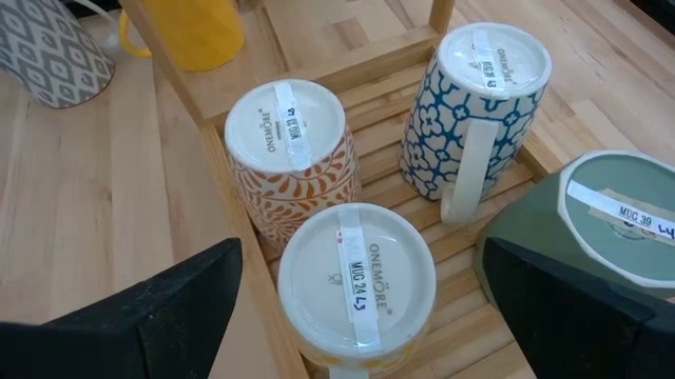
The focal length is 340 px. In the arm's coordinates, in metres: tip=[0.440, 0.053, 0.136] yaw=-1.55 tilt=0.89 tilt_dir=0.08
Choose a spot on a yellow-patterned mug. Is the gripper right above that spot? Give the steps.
Yellow-patterned mug: pixel (357, 276)
Going straight down, the gripper lands at: (367, 278)
Error right in the image ≈ -0.004 m
Error up in the image ≈ 0.000 m
Image right, in the arm's axes = (cos(yaw), sin(yaw)) = (cos(-1.55), sin(-1.55)) = (0.021, -1.000)
Image up, in the arm's axes = (-sin(yaw), cos(yaw)) = (1.000, 0.021)
Move = error right * image right + error up * image up = -0.004 * (0.021, -1.000) + 0.000 * (1.000, 0.021) = (0.000, 0.004) m
Target = tip + move = (0.440, 0.053) + (0.000, 0.004) = (0.440, 0.057) m
Distance to move = sqrt(0.000^2 + 0.004^2) = 0.004 m
Lined up (within 0.02 m)? 0.004 < 0.02, so yes
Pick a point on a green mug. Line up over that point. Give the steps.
Green mug: pixel (611, 237)
Going straight down, the gripper lands at: (367, 278)
Error right in the image ≈ 0.111 m
Error up in the image ≈ 0.020 m
Image right, in the arm's axes = (cos(yaw), sin(yaw)) = (cos(-1.55), sin(-1.55)) = (0.021, -1.000)
Image up, in the arm's axes = (-sin(yaw), cos(yaw)) = (1.000, 0.021)
Move = error right * image right + error up * image up = 0.111 * (0.021, -1.000) + 0.020 * (1.000, 0.021) = (0.022, -0.111) m
Target = tip + move = (0.440, 0.053) + (0.022, -0.111) = (0.462, -0.058) m
Distance to move = sqrt(0.022^2 + (-0.111)^2) = 0.113 m
Lined up before moving (within 0.02 m)? 0.113 >= 0.02, so no
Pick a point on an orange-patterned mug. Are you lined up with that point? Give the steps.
Orange-patterned mug: pixel (287, 137)
Going straight down, the gripper lands at: (367, 278)
Error right in the image ≈ -0.038 m
Error up in the image ≈ 0.074 m
Image right, in the arm's axes = (cos(yaw), sin(yaw)) = (cos(-1.55), sin(-1.55)) = (0.021, -1.000)
Image up, in the arm's axes = (-sin(yaw), cos(yaw)) = (1.000, 0.021)
Move = error right * image right + error up * image up = -0.038 * (0.021, -1.000) + 0.074 * (1.000, 0.021) = (0.073, 0.040) m
Target = tip + move = (0.440, 0.053) + (0.073, 0.040) = (0.513, 0.093) m
Distance to move = sqrt(0.073^2 + 0.040^2) = 0.083 m
Lined up (within 0.02 m)? 0.083 >= 0.02, so no
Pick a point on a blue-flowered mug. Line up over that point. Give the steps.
Blue-flowered mug: pixel (480, 95)
Going straight down, the gripper lands at: (367, 278)
Error right in the image ≈ 0.066 m
Error up in the image ≈ 0.100 m
Image right, in the arm's axes = (cos(yaw), sin(yaw)) = (cos(-1.55), sin(-1.55)) = (0.021, -1.000)
Image up, in the arm's axes = (-sin(yaw), cos(yaw)) = (1.000, 0.021)
Move = error right * image right + error up * image up = 0.066 * (0.021, -1.000) + 0.100 * (1.000, 0.021) = (0.101, -0.064) m
Target = tip + move = (0.440, 0.053) + (0.101, -0.064) = (0.541, -0.011) m
Distance to move = sqrt(0.101^2 + (-0.064)^2) = 0.120 m
Lined up before moving (within 0.02 m)? 0.120 >= 0.02, so no
